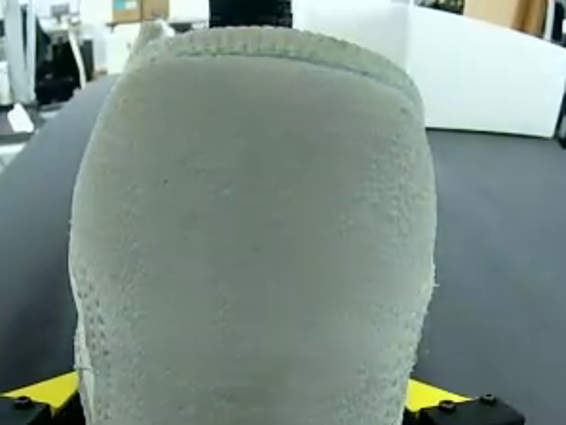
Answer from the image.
Question: Check: the spot at [50, 90] nearer than 500 cm to camera?
Answer: yes

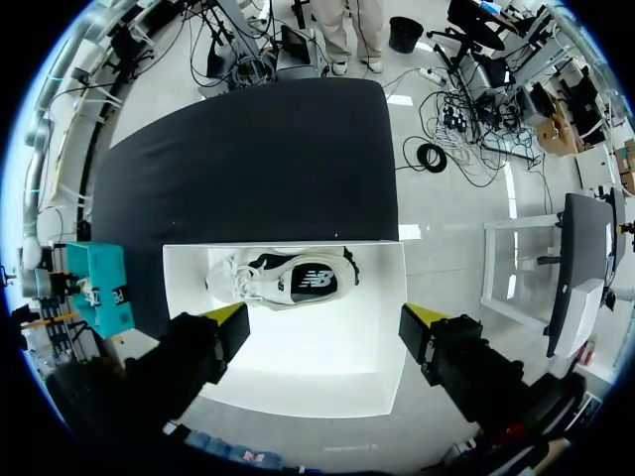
Question: Check: the spot at [263, 153] nearer than 60 cm to camera?
Answer: yes

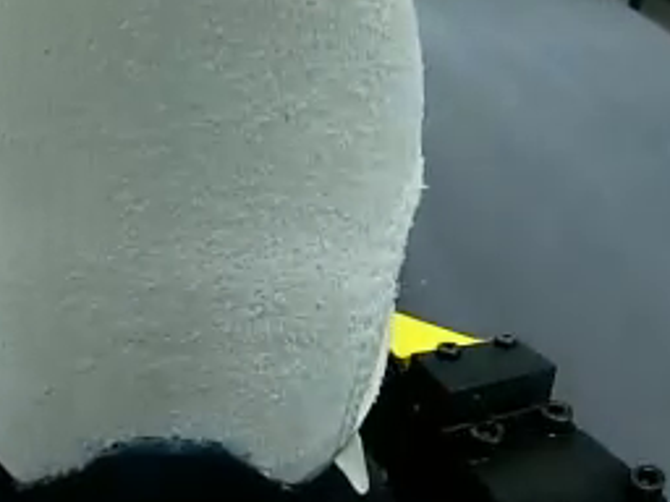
Question: Check: the spot at [590, 90] nearer than 19 cm to camera?
Answer: no

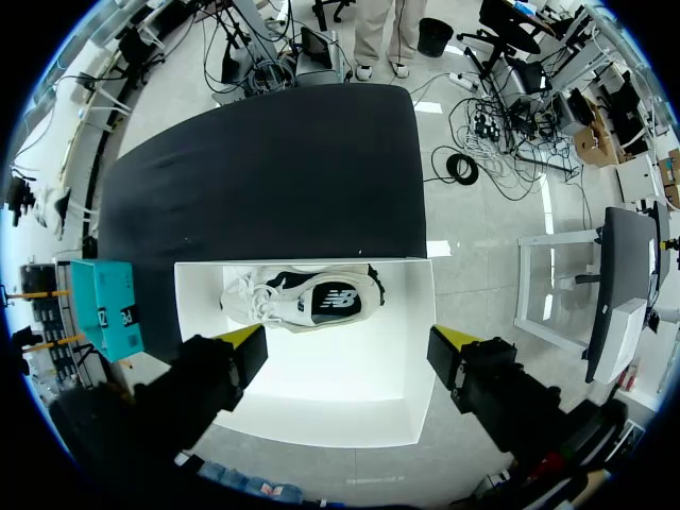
Question: Check: the spot at [356, 278] nearer than 75 cm to camera?
Answer: yes

